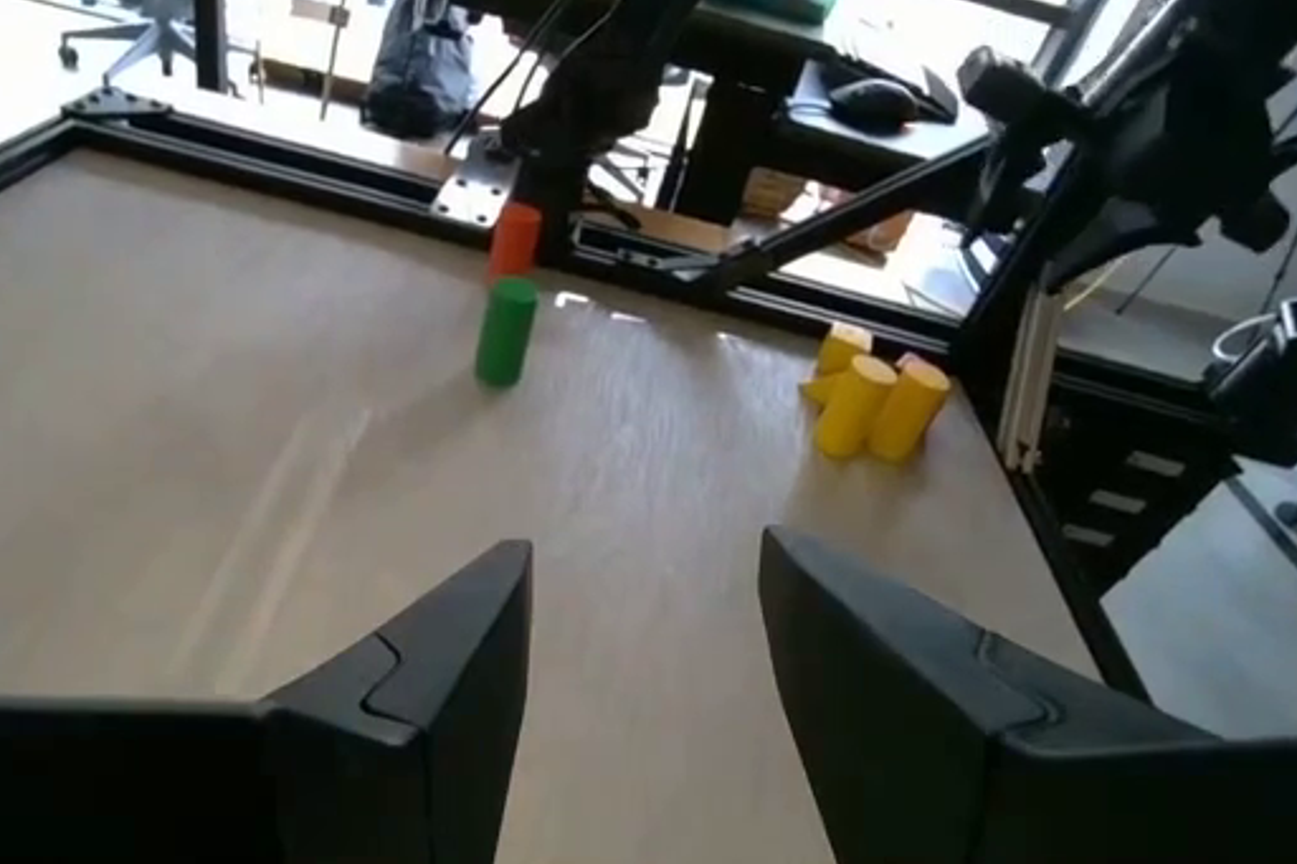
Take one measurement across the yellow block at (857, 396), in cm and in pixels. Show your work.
Actual span ≈ 6.7 cm
Opposite edges: (829, 455), (876, 360)
Span in the image = √((876 − 829)² + (455 − 360)²) = 106 px
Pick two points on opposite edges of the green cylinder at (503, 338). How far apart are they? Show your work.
Actual span ≈ 6.7 cm
Opposite edges: (493, 386), (517, 280)
Span in the image = √((517 − 493)² + (386 − 280)²) = 109 px
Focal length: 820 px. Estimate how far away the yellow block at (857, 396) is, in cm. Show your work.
Distance from the camera = focal length × actual span ÷ span in the image = 820 × 6.7 ÷ 106 = 51.8 cm
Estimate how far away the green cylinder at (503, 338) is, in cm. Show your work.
Distance from the camera = focal length × actual span ÷ span in the image = 820 × 6.7 ÷ 109 = 50.4 cm
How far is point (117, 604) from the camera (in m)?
0.34
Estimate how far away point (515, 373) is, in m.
0.51
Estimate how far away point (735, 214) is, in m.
0.96
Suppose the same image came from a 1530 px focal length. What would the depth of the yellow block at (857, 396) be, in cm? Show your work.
Distance from the camera = focal length × actual span ÷ span in the image = 1530 × 6.7 ÷ 106 = 96.7 cm
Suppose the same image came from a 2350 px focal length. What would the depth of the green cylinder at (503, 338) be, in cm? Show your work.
Distance from the camera = focal length × actual span ÷ span in the image = 2350 × 6.7 ÷ 109 = 144.4 cm
